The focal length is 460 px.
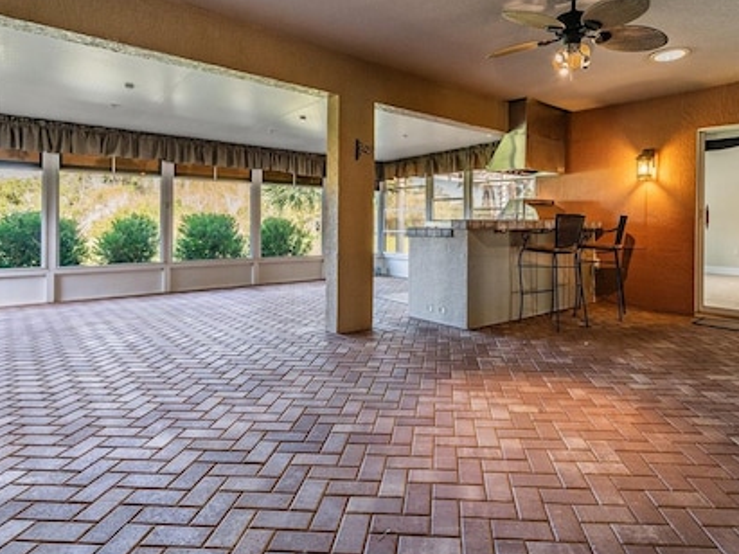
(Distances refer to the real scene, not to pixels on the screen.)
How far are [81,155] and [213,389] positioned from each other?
526cm

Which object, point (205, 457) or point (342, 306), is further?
point (342, 306)

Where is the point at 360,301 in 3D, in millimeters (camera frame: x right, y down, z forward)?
(-51, 213, 4471)

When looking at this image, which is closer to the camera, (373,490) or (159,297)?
(373,490)

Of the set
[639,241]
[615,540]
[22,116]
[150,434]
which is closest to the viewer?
[615,540]

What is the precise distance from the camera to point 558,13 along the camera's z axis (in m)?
2.94

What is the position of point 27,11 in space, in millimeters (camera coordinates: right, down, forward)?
(-1957, -1555, 2782)

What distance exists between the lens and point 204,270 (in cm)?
789

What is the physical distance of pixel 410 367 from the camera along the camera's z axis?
3363 mm

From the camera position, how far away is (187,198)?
7.68 metres

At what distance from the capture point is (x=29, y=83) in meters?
4.89

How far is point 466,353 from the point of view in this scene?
12.1 feet

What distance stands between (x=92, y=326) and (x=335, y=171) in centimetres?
304

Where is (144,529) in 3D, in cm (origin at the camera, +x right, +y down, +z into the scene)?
(-73, 83, 172)

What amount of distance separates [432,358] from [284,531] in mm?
2059

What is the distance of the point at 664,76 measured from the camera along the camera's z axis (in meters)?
4.18

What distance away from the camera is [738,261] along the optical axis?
712 cm

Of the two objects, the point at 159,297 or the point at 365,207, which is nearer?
the point at 365,207

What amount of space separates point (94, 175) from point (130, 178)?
1.45ft

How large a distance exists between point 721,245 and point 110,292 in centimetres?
970

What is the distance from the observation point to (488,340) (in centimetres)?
406

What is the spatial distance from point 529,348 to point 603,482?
2.03 m

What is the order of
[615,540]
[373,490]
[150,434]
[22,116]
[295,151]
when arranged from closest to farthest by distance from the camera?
[615,540]
[373,490]
[150,434]
[22,116]
[295,151]
